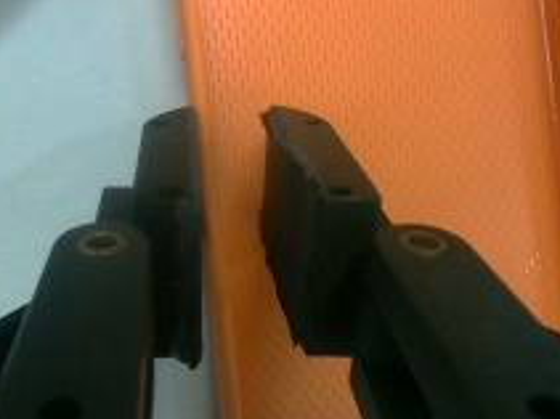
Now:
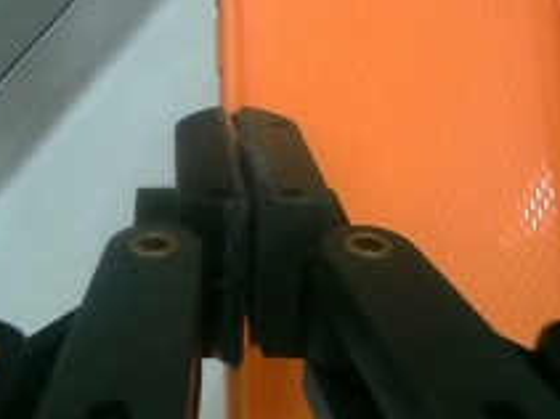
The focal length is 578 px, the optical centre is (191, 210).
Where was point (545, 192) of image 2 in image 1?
moved
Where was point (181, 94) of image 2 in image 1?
out of view
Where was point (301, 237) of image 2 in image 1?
on the gripper
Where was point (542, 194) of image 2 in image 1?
moved
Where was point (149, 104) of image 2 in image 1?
out of view
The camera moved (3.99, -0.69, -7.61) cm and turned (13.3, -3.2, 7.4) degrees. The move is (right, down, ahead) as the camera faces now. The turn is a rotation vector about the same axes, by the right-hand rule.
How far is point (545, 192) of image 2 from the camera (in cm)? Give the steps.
In image 1: it moved, so can't triangulate
Estimated depth ~ 10.6 cm
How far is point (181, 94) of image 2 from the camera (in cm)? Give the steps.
In image 1: out of view, so can't triangulate
Estimated depth ~ 20.6 cm
